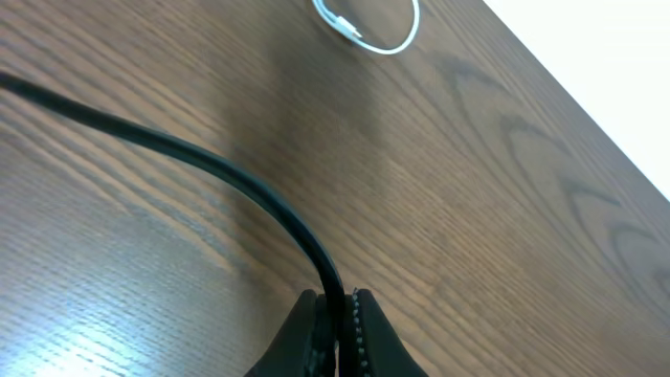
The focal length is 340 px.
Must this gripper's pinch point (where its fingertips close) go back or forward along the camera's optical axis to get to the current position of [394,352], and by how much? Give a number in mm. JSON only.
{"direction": "back", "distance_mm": 33}

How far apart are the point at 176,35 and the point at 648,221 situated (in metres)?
0.572

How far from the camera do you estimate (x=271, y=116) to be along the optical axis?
0.253 metres

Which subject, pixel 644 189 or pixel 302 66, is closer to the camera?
pixel 302 66

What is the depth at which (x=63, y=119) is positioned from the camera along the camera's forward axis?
0.203m

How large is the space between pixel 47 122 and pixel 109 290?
0.106 meters

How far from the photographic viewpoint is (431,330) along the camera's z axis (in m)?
0.291

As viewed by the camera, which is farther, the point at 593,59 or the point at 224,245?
the point at 593,59

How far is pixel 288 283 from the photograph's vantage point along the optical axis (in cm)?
24.7

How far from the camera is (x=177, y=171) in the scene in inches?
8.84

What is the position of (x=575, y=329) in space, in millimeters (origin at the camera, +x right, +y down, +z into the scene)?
(257, 152, 364)

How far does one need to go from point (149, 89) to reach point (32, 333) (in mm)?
157

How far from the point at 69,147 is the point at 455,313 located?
316mm

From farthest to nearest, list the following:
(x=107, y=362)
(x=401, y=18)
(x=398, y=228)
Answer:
(x=401, y=18)
(x=398, y=228)
(x=107, y=362)

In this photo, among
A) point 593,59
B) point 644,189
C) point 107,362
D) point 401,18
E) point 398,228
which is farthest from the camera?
point 644,189

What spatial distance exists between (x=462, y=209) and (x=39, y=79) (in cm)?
32.7

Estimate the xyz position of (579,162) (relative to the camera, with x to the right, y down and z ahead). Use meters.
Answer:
(0.281, -0.031, 0.391)

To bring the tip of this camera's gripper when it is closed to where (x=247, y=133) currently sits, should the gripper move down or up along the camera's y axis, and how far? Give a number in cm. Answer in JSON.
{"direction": "up", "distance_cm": 7.4}

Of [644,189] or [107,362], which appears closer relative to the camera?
[107,362]

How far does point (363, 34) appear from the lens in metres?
0.291

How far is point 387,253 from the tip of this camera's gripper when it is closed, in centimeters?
19.2

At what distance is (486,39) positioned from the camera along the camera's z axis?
349mm

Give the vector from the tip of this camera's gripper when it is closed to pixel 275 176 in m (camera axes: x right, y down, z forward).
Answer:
(-0.044, -0.043, 0.155)

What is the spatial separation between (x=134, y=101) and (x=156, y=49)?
39 mm

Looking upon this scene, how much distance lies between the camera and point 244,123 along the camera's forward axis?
0.804ft

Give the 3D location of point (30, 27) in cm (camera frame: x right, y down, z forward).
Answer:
(-18.2, -9.6, 20.1)

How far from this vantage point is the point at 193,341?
0.218 meters
